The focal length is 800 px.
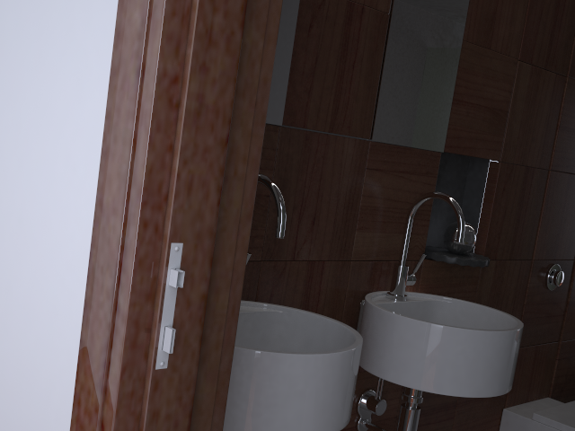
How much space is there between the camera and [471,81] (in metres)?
2.32

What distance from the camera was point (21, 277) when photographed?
3.62 feet

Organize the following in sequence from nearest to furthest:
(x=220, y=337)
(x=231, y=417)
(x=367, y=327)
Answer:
1. (x=220, y=337)
2. (x=231, y=417)
3. (x=367, y=327)

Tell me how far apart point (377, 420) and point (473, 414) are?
526 mm

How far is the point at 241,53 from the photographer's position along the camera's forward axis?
89 centimetres

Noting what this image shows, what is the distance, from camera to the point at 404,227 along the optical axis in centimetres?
215

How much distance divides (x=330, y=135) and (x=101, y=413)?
3.99 feet

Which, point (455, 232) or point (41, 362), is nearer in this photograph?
point (41, 362)

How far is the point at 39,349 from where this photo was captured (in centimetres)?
106

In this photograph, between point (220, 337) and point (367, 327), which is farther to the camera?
point (367, 327)

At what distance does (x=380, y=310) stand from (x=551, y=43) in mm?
1188

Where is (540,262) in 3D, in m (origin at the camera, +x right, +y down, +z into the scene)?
(0.90, 0.17, 2.78)

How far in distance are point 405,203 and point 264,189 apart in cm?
53

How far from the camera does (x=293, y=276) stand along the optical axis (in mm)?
1953

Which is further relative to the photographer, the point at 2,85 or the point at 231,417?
the point at 231,417

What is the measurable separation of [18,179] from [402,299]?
1.27 meters

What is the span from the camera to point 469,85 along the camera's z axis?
2.31 m

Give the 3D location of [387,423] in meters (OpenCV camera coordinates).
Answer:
(0.30, 0.62, 2.33)

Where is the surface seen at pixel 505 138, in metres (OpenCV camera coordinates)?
(0.69, -0.24, 2.49)

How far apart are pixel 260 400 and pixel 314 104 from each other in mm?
771

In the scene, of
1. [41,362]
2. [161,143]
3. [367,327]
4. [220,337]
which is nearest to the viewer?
[161,143]

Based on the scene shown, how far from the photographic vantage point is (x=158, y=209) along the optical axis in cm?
83

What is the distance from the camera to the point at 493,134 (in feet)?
8.02
